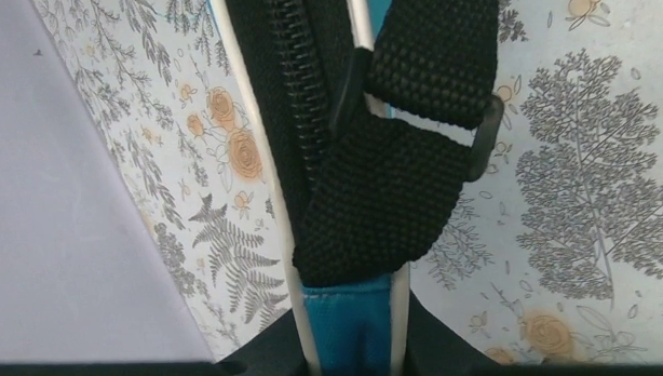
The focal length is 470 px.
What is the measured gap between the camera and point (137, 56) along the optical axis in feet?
1.366

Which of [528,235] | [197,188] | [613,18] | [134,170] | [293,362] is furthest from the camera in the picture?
[134,170]

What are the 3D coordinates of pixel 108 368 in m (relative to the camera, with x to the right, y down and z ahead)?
(-0.017, 0.014, 0.035)

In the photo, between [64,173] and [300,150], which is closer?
[300,150]

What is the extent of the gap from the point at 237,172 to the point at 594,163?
26.3 cm

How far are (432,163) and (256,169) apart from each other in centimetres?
29.8

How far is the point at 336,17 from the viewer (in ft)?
0.275

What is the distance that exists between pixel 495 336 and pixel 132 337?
1.186ft

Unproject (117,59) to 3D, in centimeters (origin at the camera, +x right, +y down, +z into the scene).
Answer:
(-18.9, -11.3, 43.6)

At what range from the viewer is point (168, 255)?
0.484 metres

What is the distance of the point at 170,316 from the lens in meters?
0.505

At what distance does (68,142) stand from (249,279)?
245 mm

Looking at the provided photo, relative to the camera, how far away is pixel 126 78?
17.14 inches

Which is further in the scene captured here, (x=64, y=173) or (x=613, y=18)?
(x=64, y=173)

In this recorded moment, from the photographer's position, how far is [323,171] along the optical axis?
84mm

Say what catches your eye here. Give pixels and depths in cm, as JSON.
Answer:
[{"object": "zipper", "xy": [288, 74], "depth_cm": 8.3}, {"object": "black strap", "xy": [396, 185], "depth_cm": 8.1}, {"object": "blue bag", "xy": [348, 322], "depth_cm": 8.5}]

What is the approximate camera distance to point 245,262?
413 mm

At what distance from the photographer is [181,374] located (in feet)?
0.115
